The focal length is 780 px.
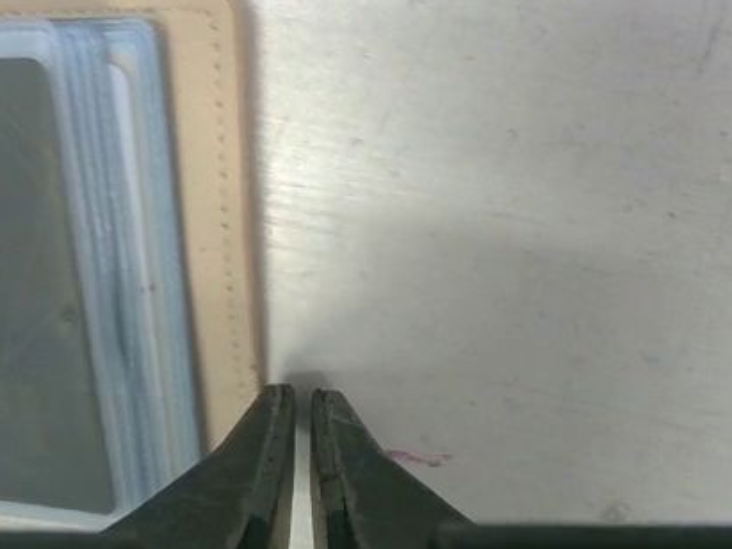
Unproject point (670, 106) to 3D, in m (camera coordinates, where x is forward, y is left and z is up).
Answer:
(0.126, -0.048, 0.026)

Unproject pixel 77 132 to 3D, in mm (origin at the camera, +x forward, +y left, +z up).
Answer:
(131, 50, 24)

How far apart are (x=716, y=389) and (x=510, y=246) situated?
0.045 meters

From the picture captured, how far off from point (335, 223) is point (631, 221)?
5.0cm

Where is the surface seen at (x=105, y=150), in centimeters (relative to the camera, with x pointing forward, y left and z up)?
(13.2, 4.5, 2.1)

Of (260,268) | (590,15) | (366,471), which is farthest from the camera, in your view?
(260,268)

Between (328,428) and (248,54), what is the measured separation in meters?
0.064

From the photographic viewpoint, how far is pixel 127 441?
0.150 metres

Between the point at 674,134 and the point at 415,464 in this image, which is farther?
the point at 415,464

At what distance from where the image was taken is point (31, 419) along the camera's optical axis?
0.150 m

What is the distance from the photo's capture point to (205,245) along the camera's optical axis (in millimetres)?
141

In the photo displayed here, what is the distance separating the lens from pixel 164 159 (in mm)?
135

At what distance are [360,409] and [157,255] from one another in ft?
0.160

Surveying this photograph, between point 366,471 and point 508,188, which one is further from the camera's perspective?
point 508,188

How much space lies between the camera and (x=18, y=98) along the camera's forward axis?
12.9cm

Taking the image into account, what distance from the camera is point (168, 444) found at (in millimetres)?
151

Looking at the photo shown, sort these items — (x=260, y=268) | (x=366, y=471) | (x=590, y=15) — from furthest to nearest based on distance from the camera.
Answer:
1. (x=260, y=268)
2. (x=590, y=15)
3. (x=366, y=471)

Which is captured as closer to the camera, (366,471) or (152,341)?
(366,471)

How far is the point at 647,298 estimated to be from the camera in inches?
5.39

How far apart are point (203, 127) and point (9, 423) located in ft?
0.237

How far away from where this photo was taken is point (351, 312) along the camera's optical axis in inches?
5.67

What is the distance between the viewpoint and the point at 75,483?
0.504ft

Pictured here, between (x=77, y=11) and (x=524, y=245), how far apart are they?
0.284 feet
